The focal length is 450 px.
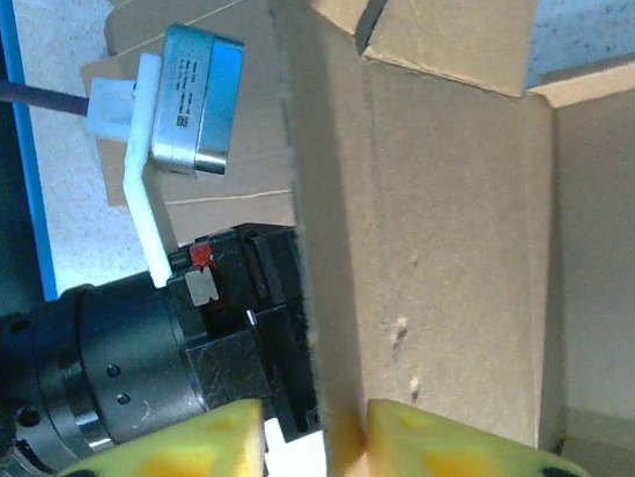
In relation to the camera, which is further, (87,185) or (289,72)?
(87,185)

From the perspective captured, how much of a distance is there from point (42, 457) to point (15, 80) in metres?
0.606

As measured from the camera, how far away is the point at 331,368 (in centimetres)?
9.4

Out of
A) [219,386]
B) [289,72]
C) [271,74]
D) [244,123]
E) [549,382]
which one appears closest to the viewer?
[289,72]

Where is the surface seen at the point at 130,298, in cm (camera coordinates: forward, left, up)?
(13.8, 5.8, -1.8)

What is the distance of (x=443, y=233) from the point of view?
0.144 meters

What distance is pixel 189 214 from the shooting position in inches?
16.34

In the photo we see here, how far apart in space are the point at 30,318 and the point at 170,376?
53mm

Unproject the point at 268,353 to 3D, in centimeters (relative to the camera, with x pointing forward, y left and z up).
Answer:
(12.6, 1.4, -3.2)

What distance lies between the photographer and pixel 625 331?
0.232 metres

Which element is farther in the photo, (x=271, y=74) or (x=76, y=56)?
(x=76, y=56)

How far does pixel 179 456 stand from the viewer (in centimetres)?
7.0

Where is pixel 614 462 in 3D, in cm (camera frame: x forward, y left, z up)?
(23.7, -15.7, -11.9)

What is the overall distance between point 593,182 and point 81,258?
54.2 cm

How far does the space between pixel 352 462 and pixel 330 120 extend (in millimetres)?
75

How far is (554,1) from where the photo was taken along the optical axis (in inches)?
9.11

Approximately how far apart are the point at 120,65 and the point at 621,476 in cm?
47.6

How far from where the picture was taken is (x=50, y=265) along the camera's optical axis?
24.15 inches

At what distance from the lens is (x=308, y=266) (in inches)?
3.54

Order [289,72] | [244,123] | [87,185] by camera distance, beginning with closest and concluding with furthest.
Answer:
1. [289,72]
2. [244,123]
3. [87,185]

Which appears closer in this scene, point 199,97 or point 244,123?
point 199,97

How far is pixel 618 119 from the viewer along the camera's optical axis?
22.2cm

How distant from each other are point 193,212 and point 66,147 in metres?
0.232
